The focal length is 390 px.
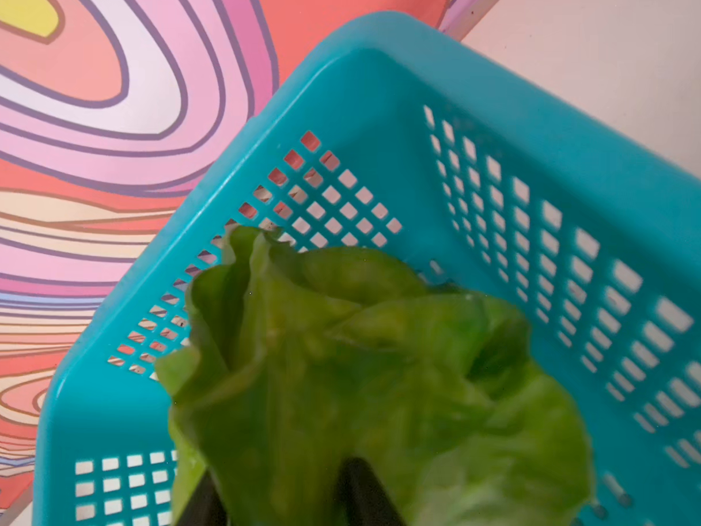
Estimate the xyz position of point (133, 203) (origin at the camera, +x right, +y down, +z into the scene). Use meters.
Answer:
(-0.161, -0.041, 0.263)

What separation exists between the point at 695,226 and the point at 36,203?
31.3 centimetres

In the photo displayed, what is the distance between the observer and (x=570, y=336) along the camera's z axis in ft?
0.530

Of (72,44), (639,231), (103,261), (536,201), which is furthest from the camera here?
(103,261)

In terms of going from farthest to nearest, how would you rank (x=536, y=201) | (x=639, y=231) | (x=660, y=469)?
(x=660, y=469), (x=536, y=201), (x=639, y=231)

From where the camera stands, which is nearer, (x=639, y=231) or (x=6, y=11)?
(x=639, y=231)

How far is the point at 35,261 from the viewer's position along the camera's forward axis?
25.5 cm

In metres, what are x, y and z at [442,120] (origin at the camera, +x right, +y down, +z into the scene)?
(0.030, -0.046, 0.140)

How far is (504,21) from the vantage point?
25.5 cm

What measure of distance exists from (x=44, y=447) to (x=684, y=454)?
0.271 meters

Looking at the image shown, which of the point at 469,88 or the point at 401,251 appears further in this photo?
the point at 401,251

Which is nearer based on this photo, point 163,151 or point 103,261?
point 163,151

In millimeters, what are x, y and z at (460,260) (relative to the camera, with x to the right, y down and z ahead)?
(55, -2, 216)

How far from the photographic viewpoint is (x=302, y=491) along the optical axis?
8.0 cm

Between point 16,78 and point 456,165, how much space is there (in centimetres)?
23.2

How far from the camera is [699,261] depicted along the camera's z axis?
85 mm

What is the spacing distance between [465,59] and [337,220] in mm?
96

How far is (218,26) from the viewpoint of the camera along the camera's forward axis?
21.8 centimetres

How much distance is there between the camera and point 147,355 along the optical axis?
213 millimetres

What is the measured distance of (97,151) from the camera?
0.749ft

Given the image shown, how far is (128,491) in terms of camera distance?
7.84 inches

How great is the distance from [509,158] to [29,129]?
0.834 feet

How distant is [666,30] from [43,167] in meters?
0.342
